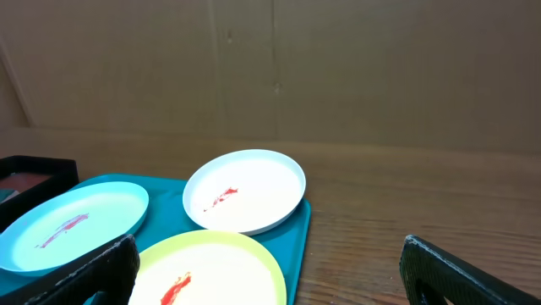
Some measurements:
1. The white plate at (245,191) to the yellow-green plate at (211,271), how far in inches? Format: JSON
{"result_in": 5.8}
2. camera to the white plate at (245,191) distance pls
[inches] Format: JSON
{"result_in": 17.1}
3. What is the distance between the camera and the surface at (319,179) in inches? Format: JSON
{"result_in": 19.2}
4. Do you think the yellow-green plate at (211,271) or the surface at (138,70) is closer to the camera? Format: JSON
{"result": "yellow-green plate at (211,271)"}
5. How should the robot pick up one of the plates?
Grip it gently by the rim.
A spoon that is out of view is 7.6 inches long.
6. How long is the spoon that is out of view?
7.6 inches
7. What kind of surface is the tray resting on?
It is resting on a brown wood-grain surface.
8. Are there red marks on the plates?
Yes, the plates have red marks on them.
